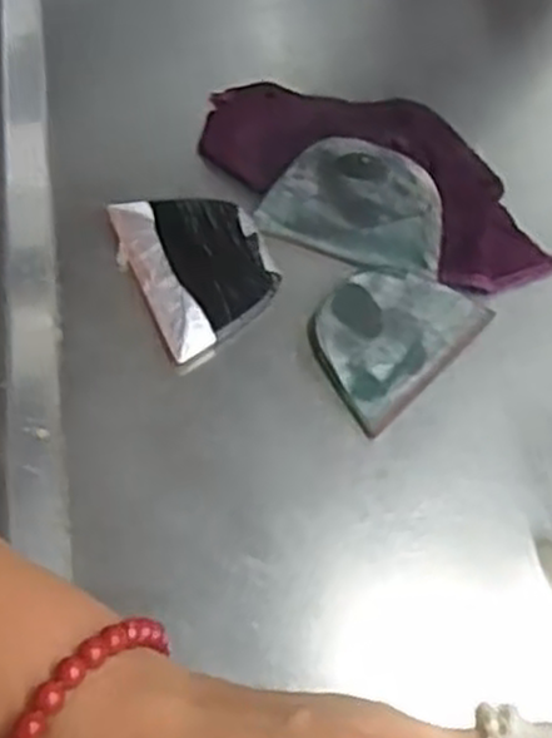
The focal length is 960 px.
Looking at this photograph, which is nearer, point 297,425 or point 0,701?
point 0,701

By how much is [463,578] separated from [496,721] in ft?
0.431

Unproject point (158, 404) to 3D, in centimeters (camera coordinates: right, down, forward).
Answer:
(-4.9, 1.4, 40.3)

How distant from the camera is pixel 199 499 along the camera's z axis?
0.379 m

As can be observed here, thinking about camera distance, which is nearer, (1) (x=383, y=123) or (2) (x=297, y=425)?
(2) (x=297, y=425)

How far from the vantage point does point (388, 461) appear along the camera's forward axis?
15.55 inches

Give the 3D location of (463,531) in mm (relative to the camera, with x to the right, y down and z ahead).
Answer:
(74, 64, 385)

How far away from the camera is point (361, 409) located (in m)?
0.401

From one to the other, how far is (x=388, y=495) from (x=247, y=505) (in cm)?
5.7

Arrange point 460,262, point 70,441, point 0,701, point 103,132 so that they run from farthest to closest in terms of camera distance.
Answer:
point 103,132
point 460,262
point 70,441
point 0,701

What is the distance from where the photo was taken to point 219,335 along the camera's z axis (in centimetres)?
41.2

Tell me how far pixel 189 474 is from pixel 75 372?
0.226 feet

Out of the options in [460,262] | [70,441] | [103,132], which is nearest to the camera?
[70,441]

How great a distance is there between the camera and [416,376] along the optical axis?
0.412m

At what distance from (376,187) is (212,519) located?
6.68 inches

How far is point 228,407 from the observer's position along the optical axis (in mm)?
404

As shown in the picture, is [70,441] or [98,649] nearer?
[98,649]

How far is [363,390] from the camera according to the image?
406 mm

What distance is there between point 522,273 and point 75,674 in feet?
0.937

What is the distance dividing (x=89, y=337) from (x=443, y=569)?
6.92 inches

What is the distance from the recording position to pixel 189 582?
36.7 centimetres

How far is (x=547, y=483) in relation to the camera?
39.4 centimetres

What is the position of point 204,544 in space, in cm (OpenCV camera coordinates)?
(-2.7, 6.6, 37.1)
